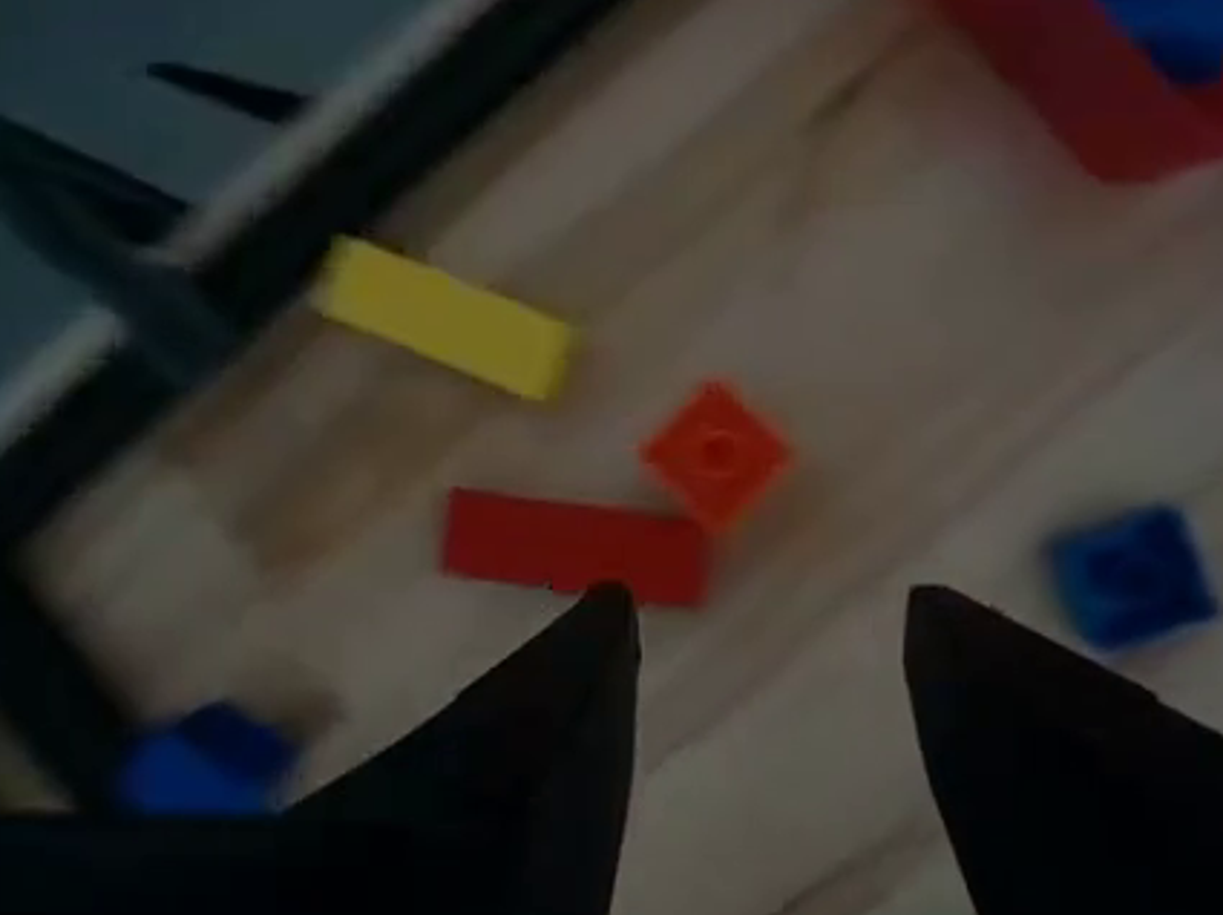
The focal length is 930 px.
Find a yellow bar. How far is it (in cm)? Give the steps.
Position in the image: (447, 320)
Endpoints: (429, 359), (461, 279)
Apparent span = √((461 - 429)² + (359 - 279)²) = 86 px
Physical span ≈ 2.5 cm
Distance from the camera = focal length × physical span / apparent span = 930 × 2.5 / 86 = 27.0 cm
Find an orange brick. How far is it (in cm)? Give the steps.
Position in the image: (720, 450)
Endpoints: (673, 414), (758, 499)
Apparent span = √((758 - 673)² + (499 - 414)²) = 120 px
Physical span ≈ 3.3 cm
Distance from the camera = focal length × physical span / apparent span = 930 × 3.3 / 120 = 25.6 cm
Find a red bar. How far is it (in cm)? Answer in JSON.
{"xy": [576, 545], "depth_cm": 26.1}
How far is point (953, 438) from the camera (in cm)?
26.9
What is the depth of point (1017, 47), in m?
0.250
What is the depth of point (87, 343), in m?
0.278
